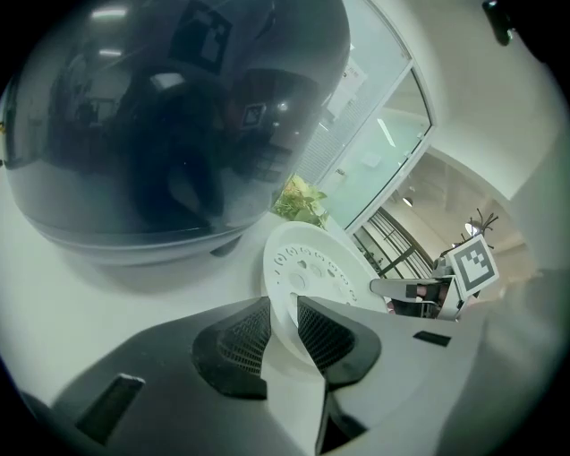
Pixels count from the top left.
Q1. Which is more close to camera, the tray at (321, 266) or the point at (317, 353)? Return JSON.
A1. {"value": "point at (317, 353)"}

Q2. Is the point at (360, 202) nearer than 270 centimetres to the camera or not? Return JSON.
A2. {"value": true}

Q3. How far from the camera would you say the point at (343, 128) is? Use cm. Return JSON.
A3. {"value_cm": 89.9}

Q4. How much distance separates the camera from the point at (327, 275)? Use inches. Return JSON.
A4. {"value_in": 7.8}

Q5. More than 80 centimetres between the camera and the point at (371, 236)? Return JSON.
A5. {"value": true}

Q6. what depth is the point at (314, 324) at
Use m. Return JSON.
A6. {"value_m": 0.080}

